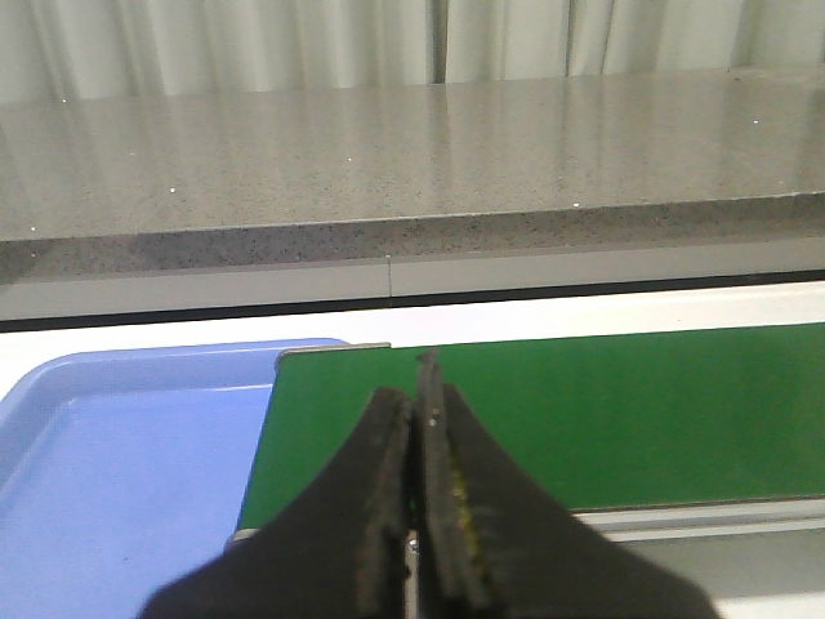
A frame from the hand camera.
[request] remaining gripper advance to the green conveyor belt at pixel (686, 415)?
A: 30.4 centimeters
B: 21.5 centimeters
C: 43.1 centimeters
D: 61.1 centimeters
[reply] B
[request] remaining gripper advance to the blue tray at pixel (126, 445)?
A: 40.7 centimeters
B: 29.1 centimeters
[reply] B
[request] What direction, left or right, puts the gripper in line with the blue tray at pixel (126, 445)?
A: right
B: left
[reply] B
[request] How far must I translate sideways so my jaws align with the green conveyor belt at pixel (686, 415)?
A: right 15.9 centimeters
B: left 15.9 centimeters
[reply] A
